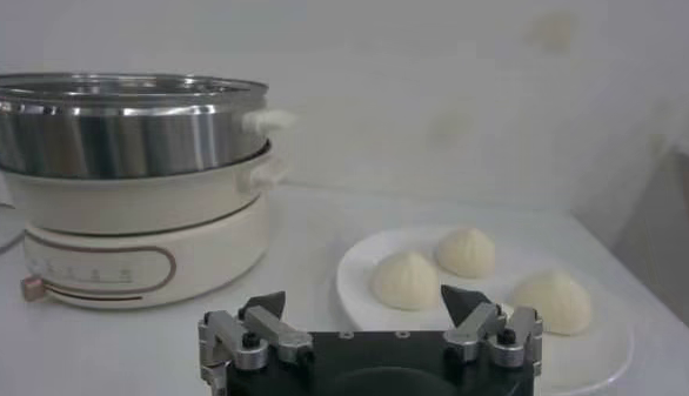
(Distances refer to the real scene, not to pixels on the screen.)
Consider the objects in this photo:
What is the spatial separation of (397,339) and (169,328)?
12.42 inches

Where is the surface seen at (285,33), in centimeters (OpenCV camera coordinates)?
(-11.0, -30.6, 72.8)

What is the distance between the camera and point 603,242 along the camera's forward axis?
2.496 ft

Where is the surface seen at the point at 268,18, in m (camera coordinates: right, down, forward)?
(-0.141, -0.333, 0.725)

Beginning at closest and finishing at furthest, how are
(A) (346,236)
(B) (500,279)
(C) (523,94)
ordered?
1. (B) (500,279)
2. (A) (346,236)
3. (C) (523,94)

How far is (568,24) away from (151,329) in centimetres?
75.6

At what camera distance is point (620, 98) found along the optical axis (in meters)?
0.67

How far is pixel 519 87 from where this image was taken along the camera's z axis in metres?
0.69

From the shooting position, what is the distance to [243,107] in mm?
413

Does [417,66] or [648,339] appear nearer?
[648,339]

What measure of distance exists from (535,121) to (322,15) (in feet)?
1.42

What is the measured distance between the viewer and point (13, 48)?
2.668ft

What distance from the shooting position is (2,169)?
1.141 feet

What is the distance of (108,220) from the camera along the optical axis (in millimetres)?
364

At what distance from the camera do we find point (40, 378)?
12.79 inches

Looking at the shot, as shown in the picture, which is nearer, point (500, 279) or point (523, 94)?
point (500, 279)

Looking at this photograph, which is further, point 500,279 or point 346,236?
point 346,236

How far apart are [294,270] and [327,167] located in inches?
12.45

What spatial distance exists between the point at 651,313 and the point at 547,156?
1.087 ft

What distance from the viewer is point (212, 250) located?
42.2 cm

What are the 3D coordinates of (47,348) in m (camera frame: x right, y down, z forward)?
(-0.277, 0.141, 0.357)

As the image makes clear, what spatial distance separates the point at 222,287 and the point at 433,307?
9.87 inches

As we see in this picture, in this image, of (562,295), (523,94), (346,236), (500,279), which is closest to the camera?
(562,295)
